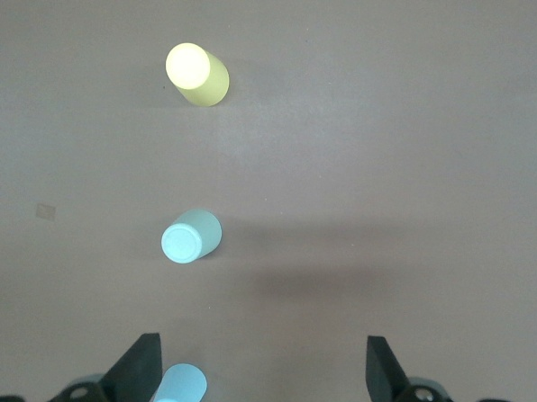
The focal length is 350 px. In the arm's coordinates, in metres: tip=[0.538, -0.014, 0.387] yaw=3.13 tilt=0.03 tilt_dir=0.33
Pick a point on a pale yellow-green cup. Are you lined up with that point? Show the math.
Pale yellow-green cup: pixel (199, 75)
Spot straight below the gripper: (287, 224)
Gap right in the image ≈ -0.106 m
Gap up in the image ≈ 0.205 m
Image right, in the arm's axes = (cos(yaw), sin(yaw)) = (cos(3.13), sin(3.13)) = (-1.000, 0.012)
Image up, in the arm's axes = (-sin(yaw), cos(yaw)) = (-0.012, -1.000)
Move = gap right * image right + gap up * image up = -0.106 * (-1.000, 0.012) + 0.205 * (-0.012, -1.000) = (0.104, -0.206) m
Target = tip + move = (0.538, -0.014) + (0.104, -0.206) = (0.642, -0.220) m
Length of the move = sqrt(0.104^2 + (-0.206)^2) = 0.231 m
Lined up (within 0.02 m)? 0.231 >= 0.02, so no
